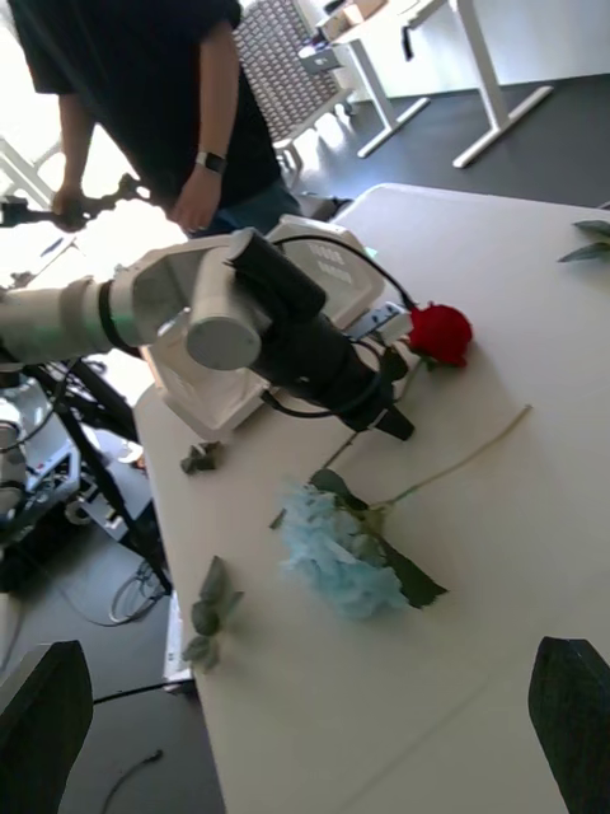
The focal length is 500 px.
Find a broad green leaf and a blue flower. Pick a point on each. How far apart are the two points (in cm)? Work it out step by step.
Broad green leaf: at (585, 256), depth ~ 57.8 cm
Blue flower: at (331, 550), depth ~ 43.4 cm
Gap across the image ~ 43.0 cm
Depth gap = 57.8 - 43.4 = 14.4 cm
Straight-line distance = sqrt(gap across the image**2 + depth gap**2) = sqrt(43.0**2 + 14.4**2) = 45.3 cm
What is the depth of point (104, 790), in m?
1.400
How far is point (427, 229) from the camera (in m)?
0.833
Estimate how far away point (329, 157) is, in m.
3.729
